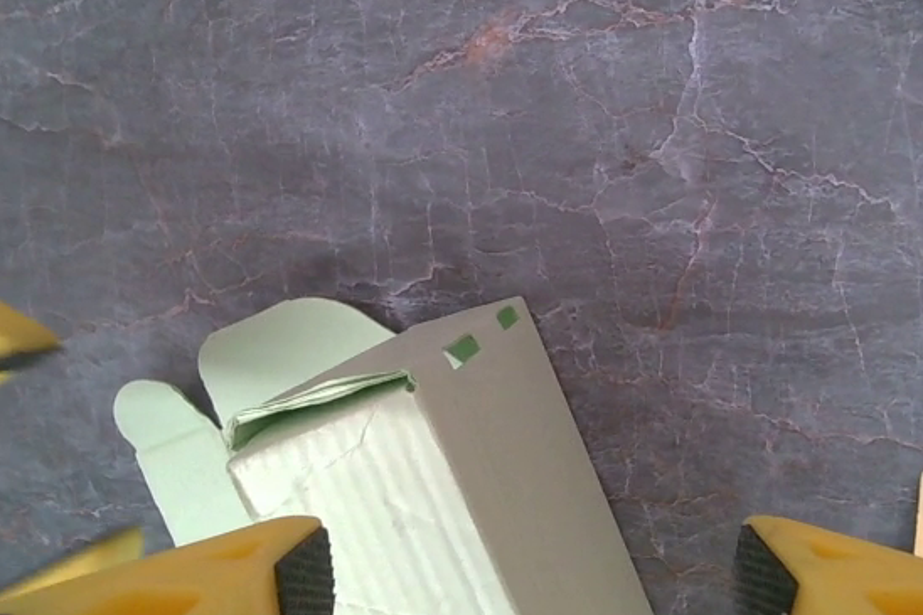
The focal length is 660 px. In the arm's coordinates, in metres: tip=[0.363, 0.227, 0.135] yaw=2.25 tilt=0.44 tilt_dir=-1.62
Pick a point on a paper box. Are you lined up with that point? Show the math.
Paper box: at (490, 590)
Where the gripper would land: (658, 354)
Error right in the picture: about -0.014 m
Error up in the picture: about -0.021 m
Picture right, in the arm's axes = (cos(yaw), sin(yaw)) = (cos(2.25), sin(2.25)) = (-0.628, 0.778)
Picture up, in the arm's axes = (-sin(yaw), cos(yaw)) = (-0.778, -0.628)
Move = error right * picture right + error up * picture up = -0.014 * (-0.628, 0.778) + (-0.021) * (-0.778, -0.628) = (0.025, 0.002) m
Target = tip + move = (0.363, 0.227) + (0.025, 0.002) = (0.388, 0.229) m
Distance to move = sqrt(0.025^2 + 0.002^2) = 0.025 m
Lined up (within 0.02 m)? 0.025 >= 0.02, so no
